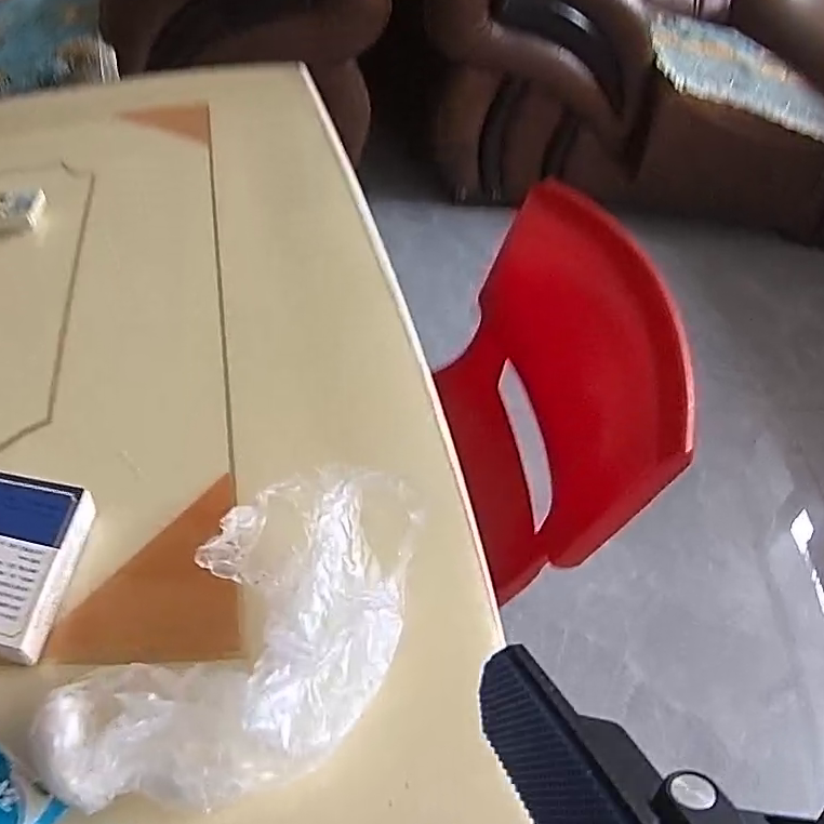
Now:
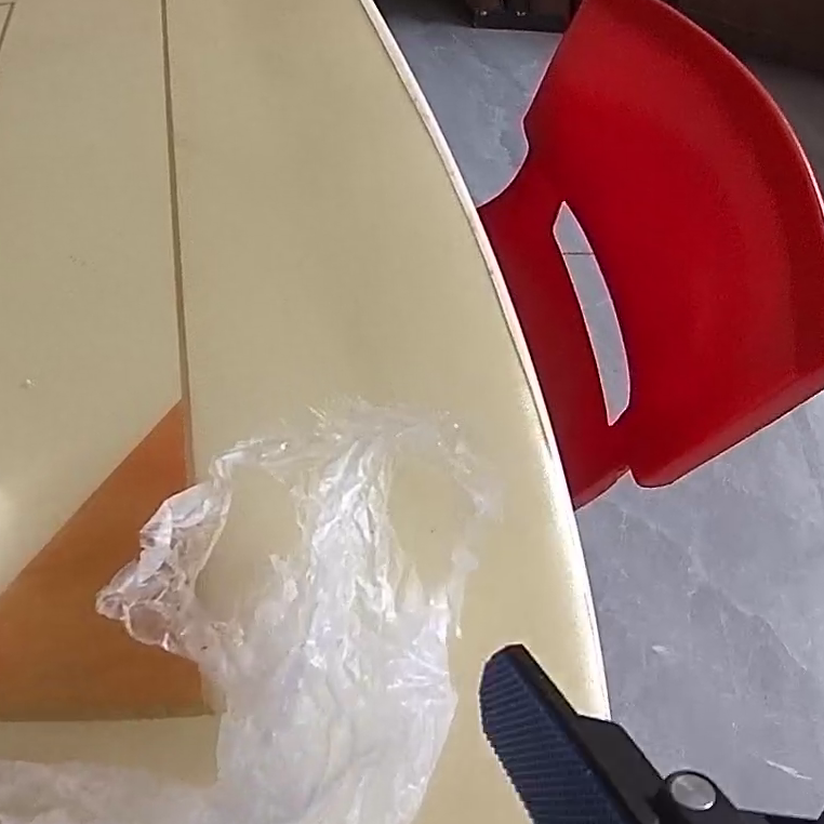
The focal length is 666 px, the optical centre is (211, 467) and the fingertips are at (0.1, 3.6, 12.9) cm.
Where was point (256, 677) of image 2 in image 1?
[282, 603]
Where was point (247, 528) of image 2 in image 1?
[275, 531]
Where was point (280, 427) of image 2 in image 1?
[296, 477]
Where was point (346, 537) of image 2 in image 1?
[336, 530]
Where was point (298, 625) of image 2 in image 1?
[306, 577]
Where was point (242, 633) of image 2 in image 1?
[275, 579]
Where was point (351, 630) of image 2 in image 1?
[339, 581]
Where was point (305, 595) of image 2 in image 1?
[310, 563]
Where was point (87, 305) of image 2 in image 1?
[163, 409]
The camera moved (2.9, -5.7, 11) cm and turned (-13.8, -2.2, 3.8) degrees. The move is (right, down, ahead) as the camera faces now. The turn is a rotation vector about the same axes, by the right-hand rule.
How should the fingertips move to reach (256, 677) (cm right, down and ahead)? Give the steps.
Match in image 1: (282, 603)
Lens distortion: small
Corrected for the turn = (282, 603) rotated by (13.8, 2.2, -3.8) degrees = (310, 435)
Shift in y = 435 - 677 = -242 px
Pixels from centre = 435 - 467 = -32 px
Depth = (focal length × move down - pixels from centre × move ahead) / shift = (666 × (-5.7) - (-32) × 11) / (-242) = (-3796.2 - (-352)) / (-242) = -3444.2 / (-242) = 14.2 cm
Right of the camera ≈ 1.0 cm
Down from the camera ≈ 4.7 cm
From the fingertips = (right, down, depth) - fingertips = (1.0, 4.7, 14.2) - (0.1, 3.6, 12.9) = (0.9, 1.1, 1.3) cm
Between the fingers? maybe
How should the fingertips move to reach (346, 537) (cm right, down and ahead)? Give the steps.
Match in image 1: (336, 530)
Lens distortion: small
Corrected for the turn = (336, 530) rotated by (13.8, 2.2, -3.8) degrees = (362, 359)
Shift in y = 359 - 537 = -178 px
Pixels from centre = 359 - 467 = -108 px
Depth = (focal length × move down - pixels from centre × move ahead) / shift = (666 × (-5.7) - (-108) × 11) / (-178) = (-3796.2 - (-1188)) / (-178) = -2608.2 / (-178) = 14.7 cm
Right of the camera = (x - centre x) × depth / focal length = (346 - 211) × 14.7 / 666 = 3.0 cm
Down from the camera = (y - centre y) × depth / focal length = (537 - 467) × 14.7 / 666 = 1.5 cm
From the fingertips = (right, down, depth) - fingertips = (3.0, 1.5, 14.7) - (0.1, 3.6, 12.9) = (2.9, -2.1, 1.8) cm
Between the fingers? no
